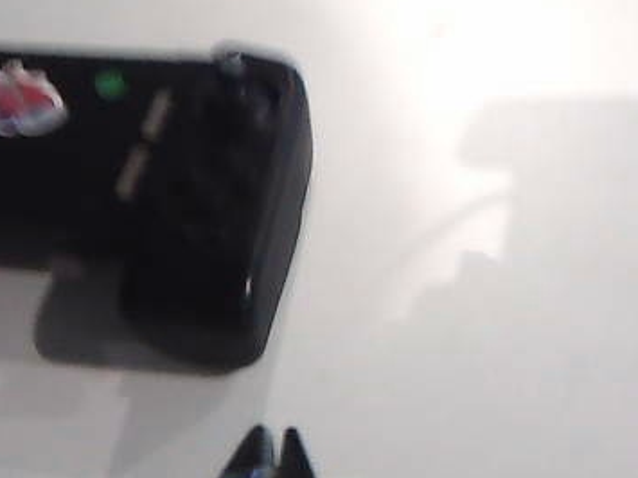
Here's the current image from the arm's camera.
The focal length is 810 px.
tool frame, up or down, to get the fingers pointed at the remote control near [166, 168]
down
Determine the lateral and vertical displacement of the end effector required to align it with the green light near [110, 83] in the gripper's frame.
left 8 centimeters, then down 6 centimeters
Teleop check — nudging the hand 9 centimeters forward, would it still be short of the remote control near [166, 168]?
yes
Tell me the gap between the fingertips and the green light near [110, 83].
21 centimeters
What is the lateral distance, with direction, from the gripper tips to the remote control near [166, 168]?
left 5 centimeters
